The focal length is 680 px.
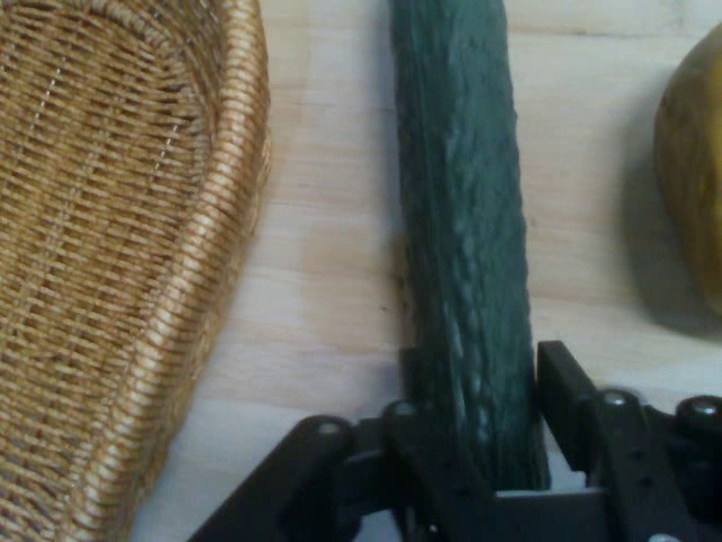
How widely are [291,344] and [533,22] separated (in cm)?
14.3

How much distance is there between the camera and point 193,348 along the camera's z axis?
18.2 cm

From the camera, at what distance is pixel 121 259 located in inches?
9.90

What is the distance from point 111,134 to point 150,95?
0.021 metres

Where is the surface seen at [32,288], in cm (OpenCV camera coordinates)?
(-12.1, 0.7, 25.3)

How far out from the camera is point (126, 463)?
6.43 inches

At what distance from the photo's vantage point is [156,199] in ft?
0.829

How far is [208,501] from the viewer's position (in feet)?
0.747

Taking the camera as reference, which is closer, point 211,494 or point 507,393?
point 507,393

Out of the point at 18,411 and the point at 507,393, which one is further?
the point at 18,411

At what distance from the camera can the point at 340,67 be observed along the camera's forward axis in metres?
0.254

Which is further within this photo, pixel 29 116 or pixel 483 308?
pixel 29 116

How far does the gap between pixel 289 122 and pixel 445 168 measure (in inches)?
2.94

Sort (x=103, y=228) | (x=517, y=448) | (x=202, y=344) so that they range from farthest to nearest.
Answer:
(x=103, y=228) → (x=202, y=344) → (x=517, y=448)

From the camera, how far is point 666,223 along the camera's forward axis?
0.222 meters

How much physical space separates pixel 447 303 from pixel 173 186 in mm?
117

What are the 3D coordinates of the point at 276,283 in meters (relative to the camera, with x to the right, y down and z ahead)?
(-0.030, 0.005, 0.240)

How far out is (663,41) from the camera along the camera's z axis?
0.235 metres

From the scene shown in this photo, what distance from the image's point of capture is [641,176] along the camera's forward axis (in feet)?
0.743

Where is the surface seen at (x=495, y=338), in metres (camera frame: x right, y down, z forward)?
(0.038, 0.019, 0.193)

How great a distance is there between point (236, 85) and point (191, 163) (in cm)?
8.7

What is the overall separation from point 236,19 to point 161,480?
0.493 ft

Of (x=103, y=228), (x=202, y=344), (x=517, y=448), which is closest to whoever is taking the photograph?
(x=517, y=448)
